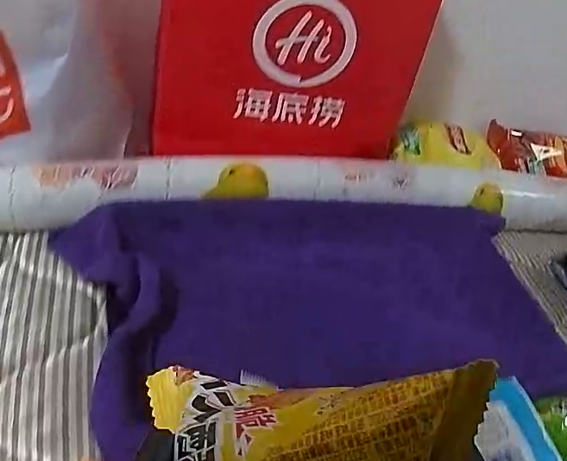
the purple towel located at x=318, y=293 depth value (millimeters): 404
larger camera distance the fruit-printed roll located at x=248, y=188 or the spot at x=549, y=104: spot at x=549, y=104
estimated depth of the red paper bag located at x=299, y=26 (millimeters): 403
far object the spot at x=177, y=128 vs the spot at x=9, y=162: spot at x=177, y=128
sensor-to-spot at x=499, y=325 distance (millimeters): 404
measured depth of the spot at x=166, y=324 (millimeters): 347
